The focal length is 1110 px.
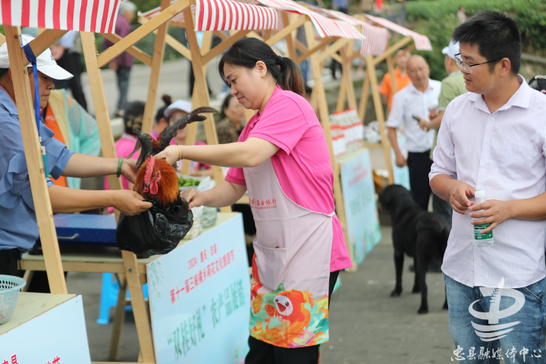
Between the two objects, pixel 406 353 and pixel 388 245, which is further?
pixel 388 245

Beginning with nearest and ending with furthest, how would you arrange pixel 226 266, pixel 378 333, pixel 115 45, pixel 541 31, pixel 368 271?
pixel 115 45, pixel 226 266, pixel 378 333, pixel 368 271, pixel 541 31

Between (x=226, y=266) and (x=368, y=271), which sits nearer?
(x=226, y=266)

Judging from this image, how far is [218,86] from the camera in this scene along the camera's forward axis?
29047 millimetres

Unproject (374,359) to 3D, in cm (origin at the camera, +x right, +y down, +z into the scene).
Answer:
(76, 132, 826)

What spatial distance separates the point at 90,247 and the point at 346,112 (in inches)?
316

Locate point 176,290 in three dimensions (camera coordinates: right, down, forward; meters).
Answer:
(-0.56, 0.63, 6.44)

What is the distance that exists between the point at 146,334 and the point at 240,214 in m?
2.21

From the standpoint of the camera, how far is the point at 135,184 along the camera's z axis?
16.6 ft

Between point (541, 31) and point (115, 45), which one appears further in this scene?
point (541, 31)

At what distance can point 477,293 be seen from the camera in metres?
4.70

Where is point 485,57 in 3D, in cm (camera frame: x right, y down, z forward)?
(84, -49, 441)

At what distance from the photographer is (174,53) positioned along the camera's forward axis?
46.2 meters

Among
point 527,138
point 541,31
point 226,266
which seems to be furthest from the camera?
point 541,31

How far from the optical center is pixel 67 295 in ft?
14.7

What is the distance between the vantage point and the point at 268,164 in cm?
510

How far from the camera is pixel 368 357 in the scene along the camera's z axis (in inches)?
328

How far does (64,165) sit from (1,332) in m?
2.13

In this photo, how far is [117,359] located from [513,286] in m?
4.52

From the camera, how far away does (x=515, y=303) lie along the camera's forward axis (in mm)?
4531

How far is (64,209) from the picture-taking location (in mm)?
5098

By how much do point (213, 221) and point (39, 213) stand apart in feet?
10.0

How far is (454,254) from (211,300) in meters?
2.64
